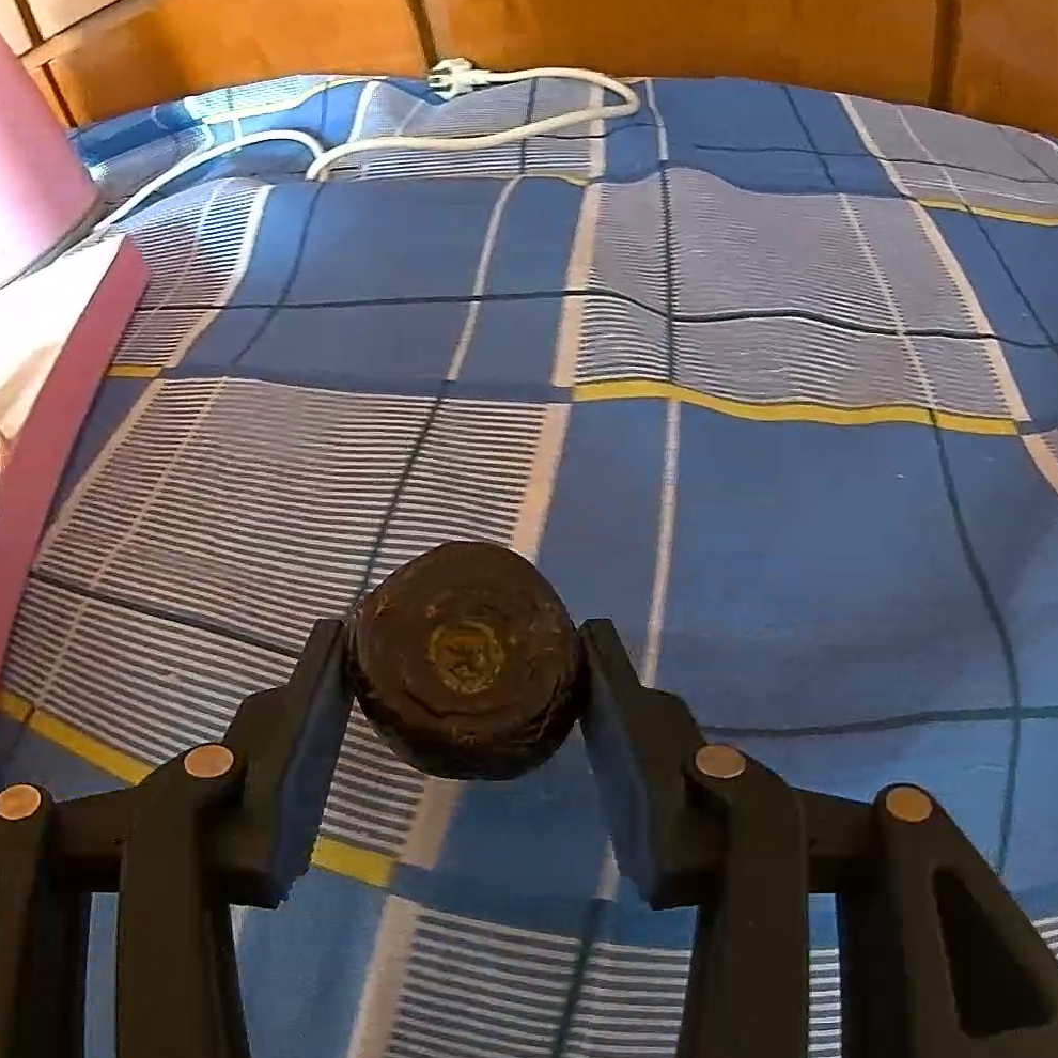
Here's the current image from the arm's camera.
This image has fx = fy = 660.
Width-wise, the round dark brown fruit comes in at 37 millimeters.
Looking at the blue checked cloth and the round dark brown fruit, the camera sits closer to the round dark brown fruit.
